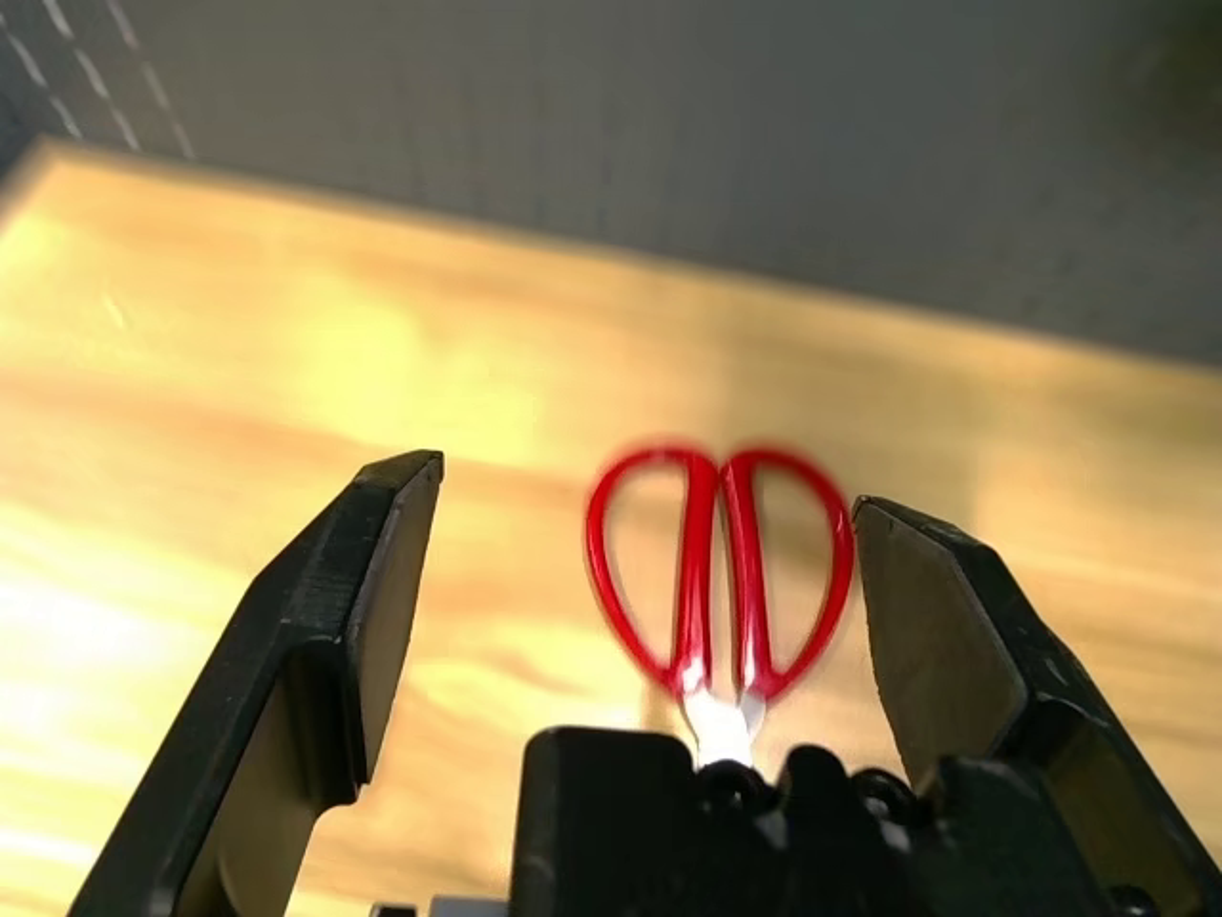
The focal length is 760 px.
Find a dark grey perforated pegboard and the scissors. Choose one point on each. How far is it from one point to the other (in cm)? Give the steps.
Dark grey perforated pegboard: at (1007, 161), depth ≈ 23.0 cm
Scissors: at (722, 726), depth ≈ 21.2 cm
Gap in the image plane ≈ 19.0 cm
Depth gap = 23.0 − 21.2 = 1.8 cm
Total distance = √(gap in the image plane² + depth gap²) = √(19.0² + 1.8²) = 19.1 cm
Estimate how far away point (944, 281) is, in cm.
27.7
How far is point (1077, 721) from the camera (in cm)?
7.6
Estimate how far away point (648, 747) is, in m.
0.065
